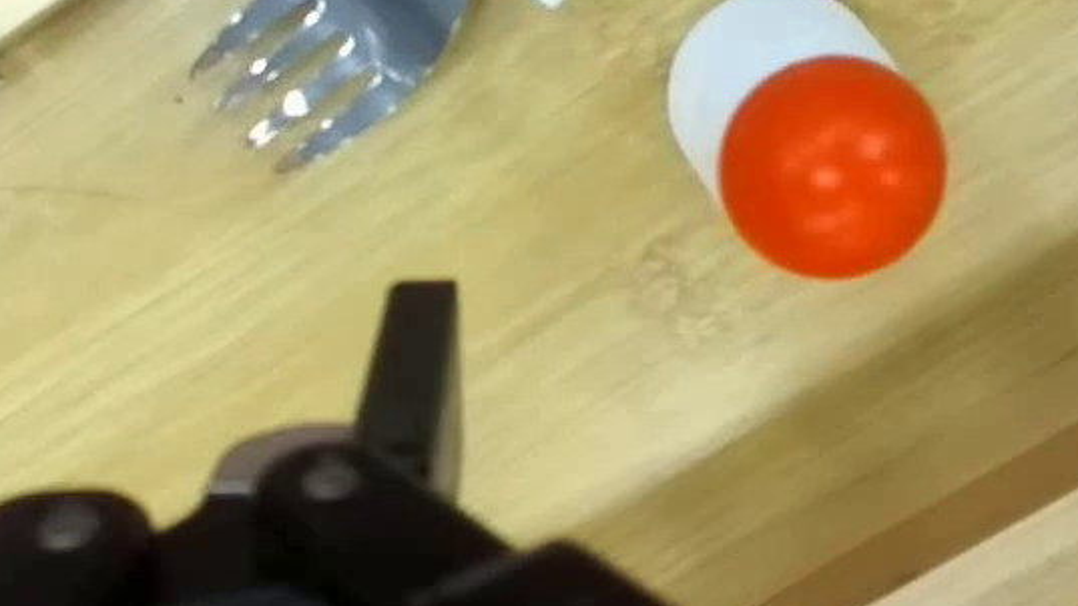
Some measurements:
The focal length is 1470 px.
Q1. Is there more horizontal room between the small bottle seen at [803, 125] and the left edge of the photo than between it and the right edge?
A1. Yes.

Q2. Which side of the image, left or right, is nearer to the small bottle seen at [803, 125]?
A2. Right.

